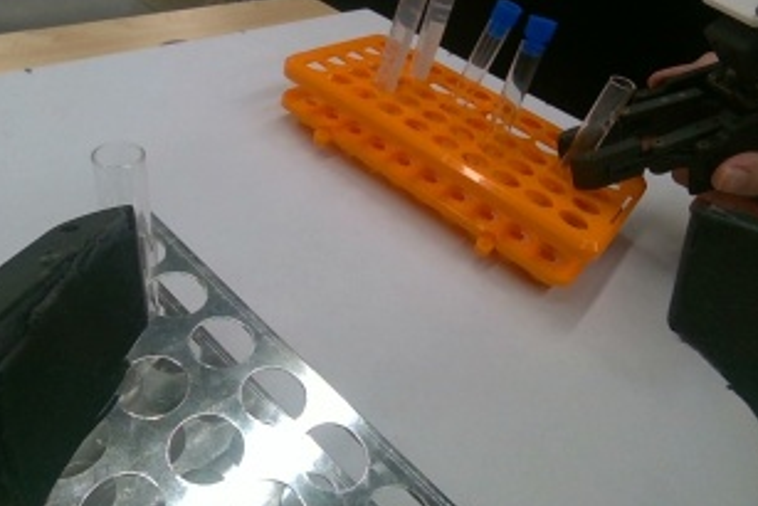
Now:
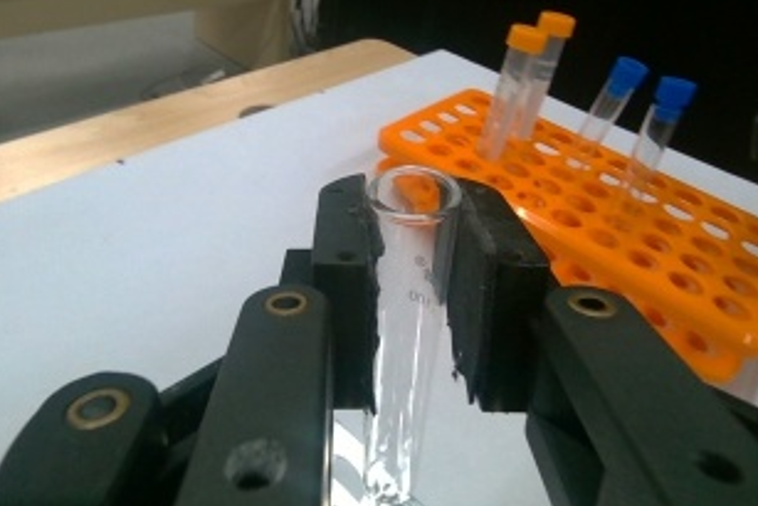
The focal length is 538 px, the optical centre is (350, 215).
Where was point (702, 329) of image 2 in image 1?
[550, 239]
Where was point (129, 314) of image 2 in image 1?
[21, 199]
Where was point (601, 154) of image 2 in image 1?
[486, 96]
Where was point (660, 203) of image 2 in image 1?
[532, 139]
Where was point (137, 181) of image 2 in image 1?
[43, 89]
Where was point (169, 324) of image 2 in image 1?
[61, 210]
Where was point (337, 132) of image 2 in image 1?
[252, 67]
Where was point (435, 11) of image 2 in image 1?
out of view
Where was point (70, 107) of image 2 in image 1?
out of view
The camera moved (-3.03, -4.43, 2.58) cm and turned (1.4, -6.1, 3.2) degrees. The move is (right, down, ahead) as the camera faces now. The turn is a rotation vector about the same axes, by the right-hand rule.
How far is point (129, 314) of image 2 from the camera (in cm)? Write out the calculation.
In image 1: (21, 199)
Lens distortion: small
Corrected for the turn = (21, 199) rotated by (-1.4, 6.1, -3.2) degrees = (95, 228)
Disparity in y = 228 - 314 = -86 px
Pixels from centre = 228 - 215 = 13 px
Depth = (focal length × move down - pixels from centre × move ahead) / disparity = (538 × (-4.43) - 13 × 2.58) / (-86) = (-2383.34 - 33.54) / (-86) = -2416.88 / (-86) = 28.1 cm
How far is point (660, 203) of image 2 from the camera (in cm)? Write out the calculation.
In image 1: (532, 139)
Lens distortion: small
Corrected for the turn = (532, 139) rotated by (-1.4, 6.1, -3.2) degrees = (593, 137)
Disparity in x = 593 - 660 = -67 px
Pixels from centre = 593 - 350 = 243 px
Depth = (focal length × move right - pixels from centre × move ahead) / disparity = (538 × (-3.03) - 243 × 2.58) / (-67) = (-1630.14 - 626.94) / (-67) = -2257.08 / (-67) = 33.7 cm
